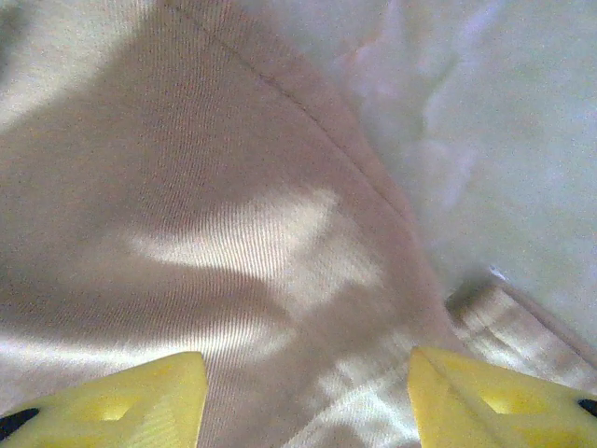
When you look at this picture and think about how far things are from the camera, which would you say is nearer, the cloth near (234,243) or point (127,390)?
Answer:
point (127,390)
Are the camera and point (95,337) separated by more than 20 cm? Answer yes or no.
Answer:
No.
What's nearer the camera in this picture, point (73,293) or point (576,169)?
Answer:
point (576,169)
Report the depth value at point (194,178). In cm, please. Number only.
Answer:
13.1
